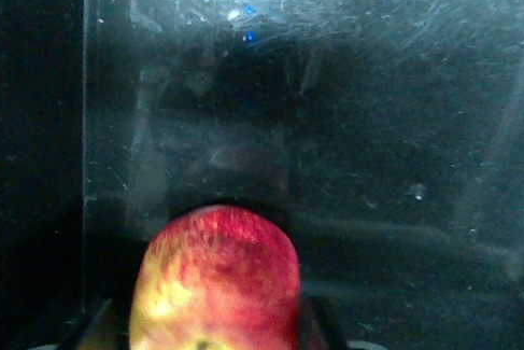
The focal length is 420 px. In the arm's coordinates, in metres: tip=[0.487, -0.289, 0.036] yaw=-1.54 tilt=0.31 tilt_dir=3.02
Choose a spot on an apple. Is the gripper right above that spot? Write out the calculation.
Apple: pixel (212, 307)
Spot straight below the gripper: (211, 314)
Gap right in the picture ≈ 0.004 m
Gap up in the picture ≈ 0.025 m
Picture right, in the arm's axes = (cos(yaw), sin(yaw)) = (cos(-1.54), sin(-1.54)) = (0.031, -1.000)
Picture up, in the arm's axes = (-sin(yaw), cos(yaw)) = (1.000, 0.031)
Move = gap right × picture right + gap up × picture up = 0.004 × (0.031, -1.000) + 0.025 × (1.000, 0.031) = (0.025, -0.003) m
New position = tip + move = (0.487, -0.289) + (0.025, -0.003) = (0.512, -0.292) m
Length of the move = √(0.025² + (-0.003)²) = 0.025 m
Lined up (within 0.02 m)? 0.025 ≥ 0.02, so no
